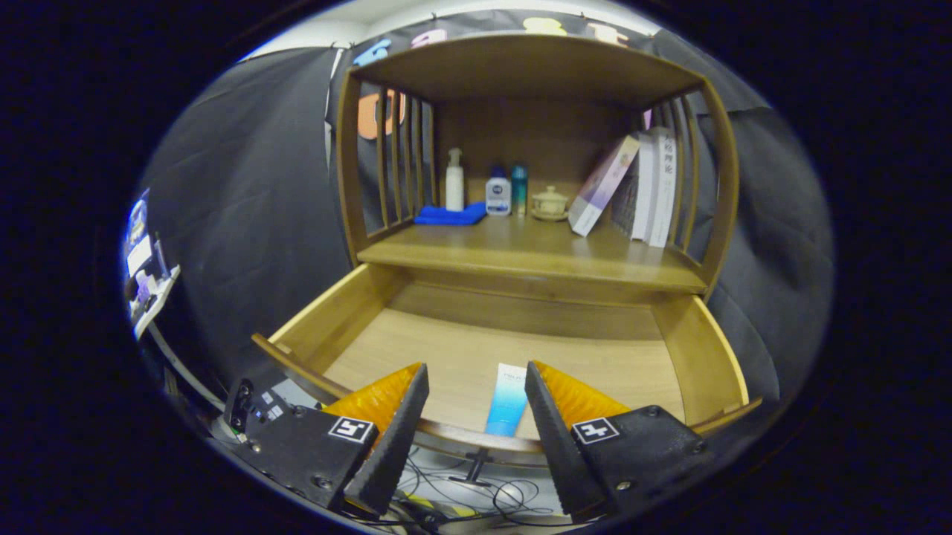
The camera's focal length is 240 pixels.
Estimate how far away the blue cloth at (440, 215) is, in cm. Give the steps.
Physical span ≈ 16.4 cm
Edges: (415, 217), (485, 213)
Span in pixels = √((485 − 415)² + (217 − 213)²) = 70 px
Depth = focal length × physical span ÷ span in pixels = 240 × 16.4 ÷ 70 = 56.2 cm
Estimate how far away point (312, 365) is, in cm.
23.3
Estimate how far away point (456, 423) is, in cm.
20.5
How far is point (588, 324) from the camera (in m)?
0.347
